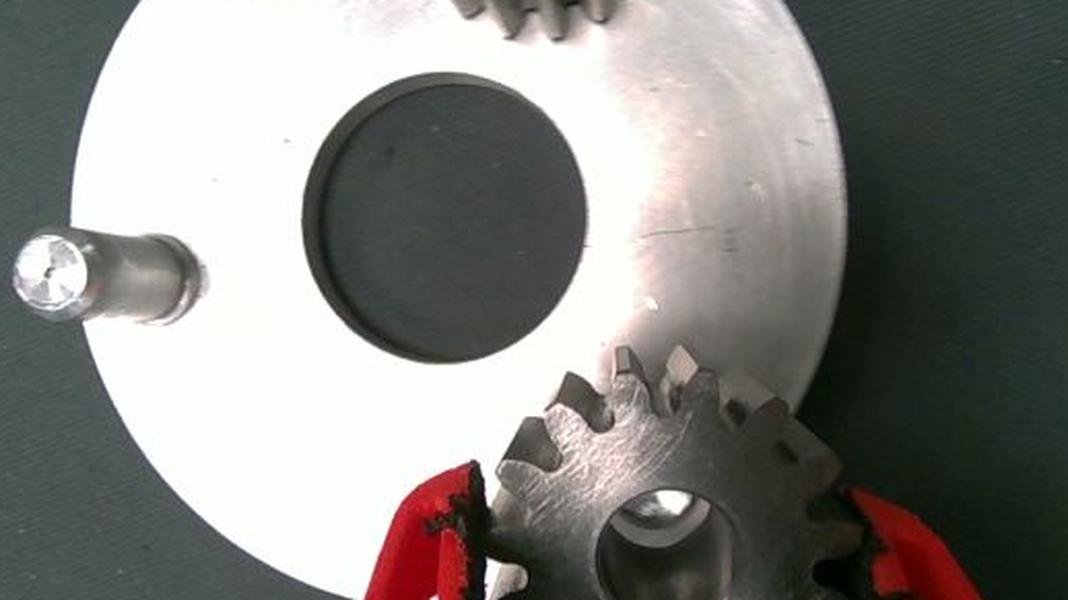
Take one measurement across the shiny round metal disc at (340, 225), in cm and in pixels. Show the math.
True size ~ 13.2 cm
Edge pixels: (90, 340), (792, 21)
Size in the image = sqrt((792 - 90)**2 + (340 - 21)**2) = 771 px
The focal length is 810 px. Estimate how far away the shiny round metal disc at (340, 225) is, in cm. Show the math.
Depth = focal length * true size / size in the image = 810 * 13.2 / 771 = 13.9 cm
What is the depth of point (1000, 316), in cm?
13.6
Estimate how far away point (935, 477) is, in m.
0.137
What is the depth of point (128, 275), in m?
0.121
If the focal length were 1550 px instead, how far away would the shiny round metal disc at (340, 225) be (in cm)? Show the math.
Depth = focal length * true size / size in the image = 1550 * 13.2 / 771 = 26.5 cm
